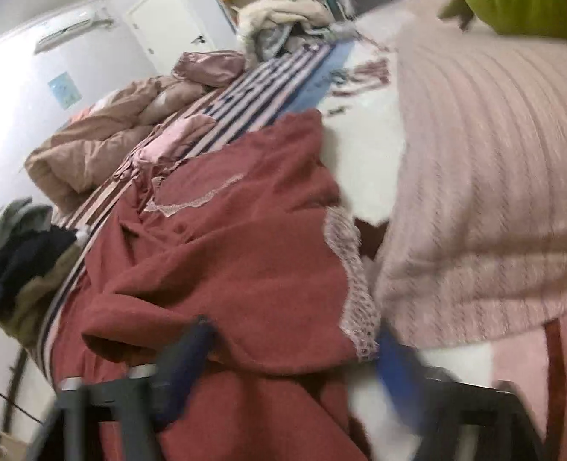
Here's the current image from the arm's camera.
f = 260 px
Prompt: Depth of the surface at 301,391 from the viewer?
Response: 97 millimeters

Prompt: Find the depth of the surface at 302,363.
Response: 102 millimeters

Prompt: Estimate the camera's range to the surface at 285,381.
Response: 103 millimeters

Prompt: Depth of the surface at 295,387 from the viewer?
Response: 99 millimeters

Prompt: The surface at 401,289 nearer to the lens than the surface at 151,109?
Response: yes

